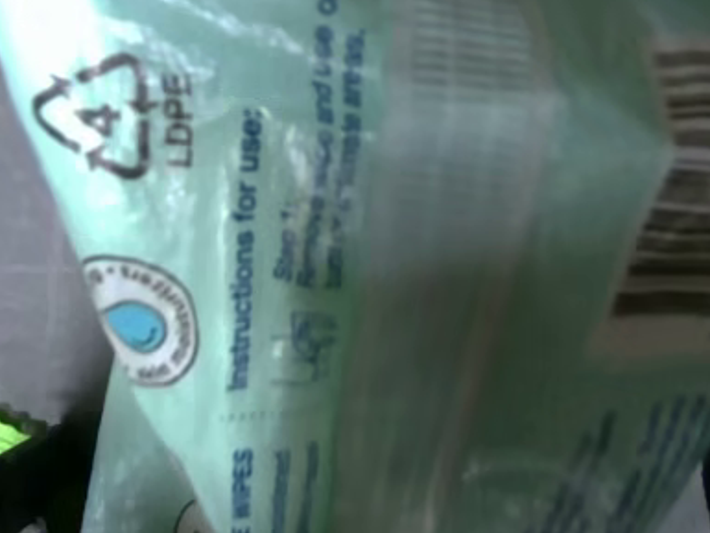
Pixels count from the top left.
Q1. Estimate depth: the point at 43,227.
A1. Around 8.3 centimetres

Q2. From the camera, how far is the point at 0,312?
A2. Around 8.8 centimetres

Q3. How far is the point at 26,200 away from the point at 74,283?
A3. Around 1.3 centimetres

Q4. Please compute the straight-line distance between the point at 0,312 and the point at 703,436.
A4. Around 10.4 centimetres

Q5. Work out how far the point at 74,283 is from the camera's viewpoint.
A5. Around 8.6 centimetres

